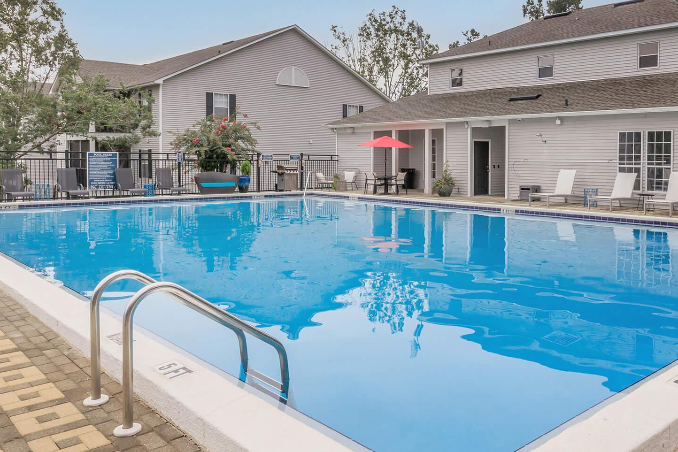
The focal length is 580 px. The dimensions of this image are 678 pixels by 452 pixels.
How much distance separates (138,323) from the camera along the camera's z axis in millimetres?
5876

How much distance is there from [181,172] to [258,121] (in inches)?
263

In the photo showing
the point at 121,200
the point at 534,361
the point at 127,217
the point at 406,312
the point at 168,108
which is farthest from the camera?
the point at 168,108

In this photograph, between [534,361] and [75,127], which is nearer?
[534,361]

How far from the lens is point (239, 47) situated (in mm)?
25028

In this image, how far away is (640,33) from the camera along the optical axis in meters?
15.7

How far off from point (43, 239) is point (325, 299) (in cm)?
690

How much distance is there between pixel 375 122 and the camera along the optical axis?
831 inches

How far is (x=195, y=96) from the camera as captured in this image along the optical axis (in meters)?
24.8

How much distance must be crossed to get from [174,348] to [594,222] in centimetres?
1088

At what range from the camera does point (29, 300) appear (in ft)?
18.1

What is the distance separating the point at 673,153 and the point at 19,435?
14.7 metres

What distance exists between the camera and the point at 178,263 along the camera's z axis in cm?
919

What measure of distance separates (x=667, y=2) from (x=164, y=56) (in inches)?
1154

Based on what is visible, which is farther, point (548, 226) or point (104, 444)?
point (548, 226)

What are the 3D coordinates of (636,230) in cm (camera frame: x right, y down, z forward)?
(617, 10, 1140)

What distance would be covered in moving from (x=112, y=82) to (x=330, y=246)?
20008 mm

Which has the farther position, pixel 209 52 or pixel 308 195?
pixel 209 52

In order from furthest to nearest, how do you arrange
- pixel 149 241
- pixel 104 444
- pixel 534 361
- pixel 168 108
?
pixel 168 108 → pixel 149 241 → pixel 534 361 → pixel 104 444

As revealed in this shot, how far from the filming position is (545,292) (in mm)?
6841

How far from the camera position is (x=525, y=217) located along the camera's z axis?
1370 centimetres

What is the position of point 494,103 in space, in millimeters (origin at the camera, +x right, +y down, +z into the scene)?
(5094, -4023, 18288)

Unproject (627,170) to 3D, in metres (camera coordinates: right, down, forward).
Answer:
(7.69, -1.48, 14.60)
